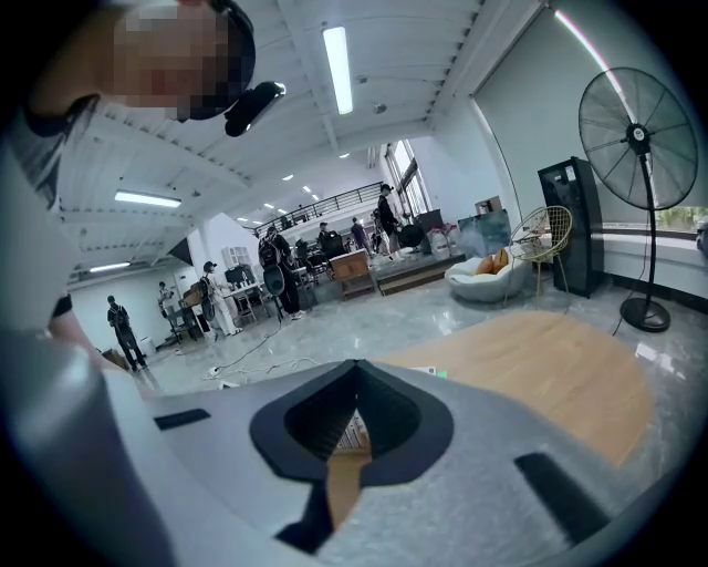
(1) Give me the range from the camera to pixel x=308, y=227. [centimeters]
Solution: 513 cm
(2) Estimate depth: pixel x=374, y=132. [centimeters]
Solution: 250 cm
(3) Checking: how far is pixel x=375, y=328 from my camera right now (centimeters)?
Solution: 162 cm
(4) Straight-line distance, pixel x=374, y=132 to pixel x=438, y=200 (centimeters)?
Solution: 203 cm
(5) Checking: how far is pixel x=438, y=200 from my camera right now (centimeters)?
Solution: 342 cm
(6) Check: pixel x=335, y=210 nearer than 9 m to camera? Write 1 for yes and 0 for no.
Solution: 1
